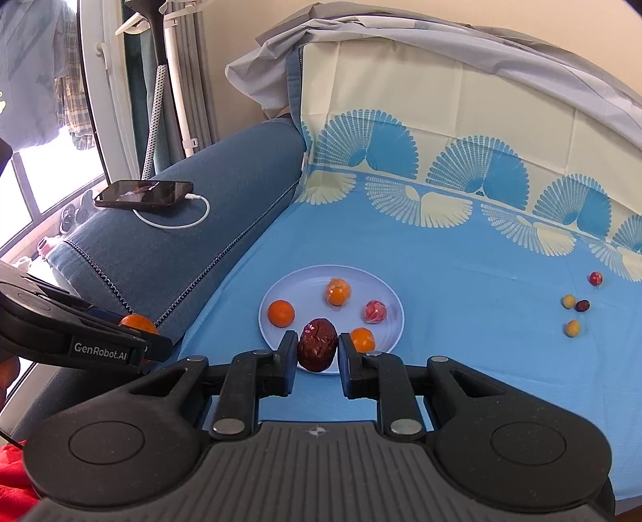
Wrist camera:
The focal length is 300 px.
Where along the depth axis is the spot at pixel <167, 242>, counting from the camera?

I'd estimate 377 mm.

Tell me the distance from the viewpoint to the spot at pixel <82, 193>.

The depth is 1792 mm.

What's the z-distance of the spot at pixel <83, 138> from the camera?

1524 mm from the camera.

Give me the direct distance from the spot at pixel <488, 400> to the spot at pixel <460, 104>.

I get 744 mm.

